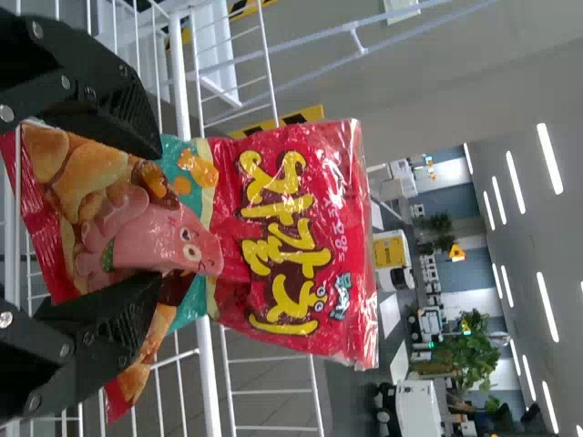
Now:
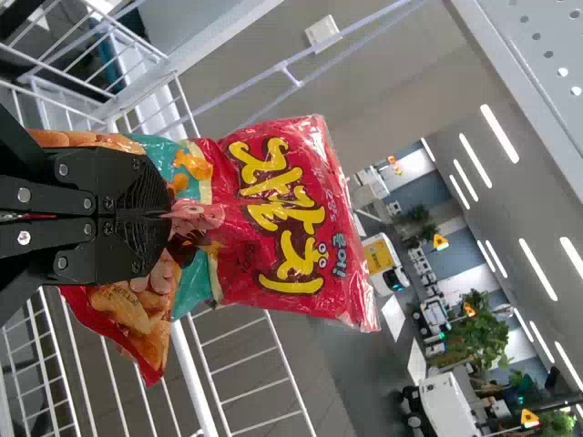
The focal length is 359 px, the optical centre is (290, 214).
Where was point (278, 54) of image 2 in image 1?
[348, 15]
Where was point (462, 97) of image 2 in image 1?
[527, 107]
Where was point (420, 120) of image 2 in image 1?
[476, 121]
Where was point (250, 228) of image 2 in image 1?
moved
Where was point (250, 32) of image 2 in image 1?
out of view
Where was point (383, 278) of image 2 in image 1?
[390, 274]
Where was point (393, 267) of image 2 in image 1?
[403, 266]
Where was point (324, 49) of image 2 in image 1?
[397, 21]
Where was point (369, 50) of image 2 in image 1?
[445, 32]
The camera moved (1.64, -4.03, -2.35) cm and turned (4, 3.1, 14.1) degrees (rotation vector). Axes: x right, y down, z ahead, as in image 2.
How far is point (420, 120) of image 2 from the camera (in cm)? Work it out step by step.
Match in image 1: (476, 121)
Lens distortion: small
Without the rotation = (476, 121) rotated by (-4, -3.1, -14.1) degrees = (425, 111)
Disparity in y = 111 - 120 = -9 px, too small to triangulate
Depth: about 170.5 cm
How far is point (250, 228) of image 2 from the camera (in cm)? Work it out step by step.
Match in image 1: it moved, so can't triangulate
Depth: about 20.1 cm
